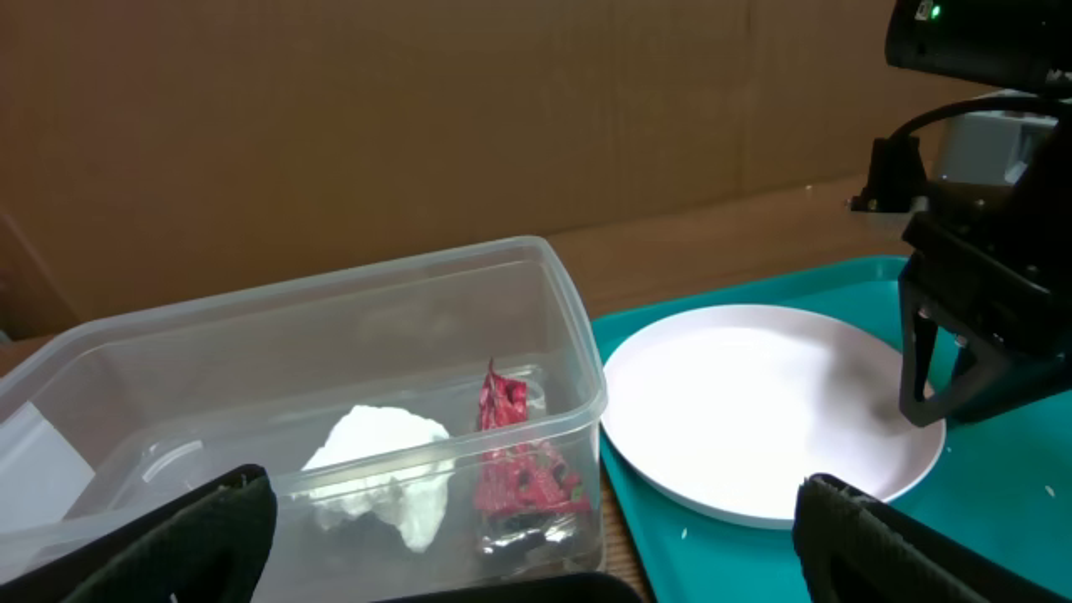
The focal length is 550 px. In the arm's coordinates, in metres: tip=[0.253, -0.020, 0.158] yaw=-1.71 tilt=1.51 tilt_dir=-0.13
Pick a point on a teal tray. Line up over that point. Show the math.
Teal tray: pixel (980, 499)
Going straight down, the gripper lands: below the image
Offset right in the image ≈ 0.194 m
Offset up in the image ≈ 0.114 m
Image right, in the arm's axes = (cos(yaw), sin(yaw)) = (cos(-1.71), sin(-1.71)) = (-0.139, -0.990)
Image up, in the arm's axes = (-sin(yaw), cos(yaw)) = (0.990, -0.139)
Move = offset right · image right + offset up · image up = 0.194 · (-0.139, -0.990) + 0.114 · (0.990, -0.139) = (0.086, -0.208) m
New position = tip + move = (0.253, -0.020) + (0.086, -0.208) = (0.339, -0.228) m
Length of the move = √(0.086² + (-0.208)²) = 0.225 m
Already lined up (within 0.02 m)? 0.225 ≥ 0.02, so no
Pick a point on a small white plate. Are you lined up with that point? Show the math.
Small white plate: pixel (754, 386)
Going straight down, the gripper lands: below the image
Offset right in the image ≈ 0.118 m
Offset up in the image ≈ 0.209 m
Image right, in the arm's axes = (cos(yaw), sin(yaw)) = (cos(-1.71), sin(-1.71)) = (-0.139, -0.990)
Image up, in the arm's axes = (-sin(yaw), cos(yaw)) = (0.990, -0.139)
Move = offset right · image right + offset up · image up = 0.118 · (-0.139, -0.990) + 0.209 · (0.990, -0.139) = (0.191, -0.146) m
New position = tip + move = (0.253, -0.020) + (0.191, -0.146) = (0.444, -0.166) m
Length of the move = √(0.191² + (-0.146)²) = 0.240 m
Lined up (within 0.02 m)? 0.240 ≥ 0.02, so no
